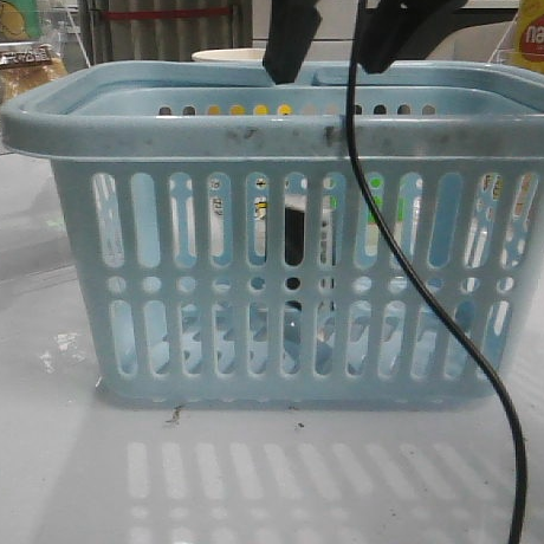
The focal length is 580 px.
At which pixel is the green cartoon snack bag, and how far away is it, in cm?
(2, 8), 58.7 cm
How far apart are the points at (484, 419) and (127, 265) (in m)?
0.23
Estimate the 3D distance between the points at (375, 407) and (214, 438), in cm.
10.1
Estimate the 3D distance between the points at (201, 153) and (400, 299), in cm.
13.4
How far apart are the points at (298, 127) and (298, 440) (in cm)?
18.0
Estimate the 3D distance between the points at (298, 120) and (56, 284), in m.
0.34
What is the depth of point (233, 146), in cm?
26.0
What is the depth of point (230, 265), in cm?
31.1
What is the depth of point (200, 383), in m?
0.35
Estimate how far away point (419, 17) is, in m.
0.34
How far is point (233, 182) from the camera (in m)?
0.29
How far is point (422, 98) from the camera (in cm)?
46.0
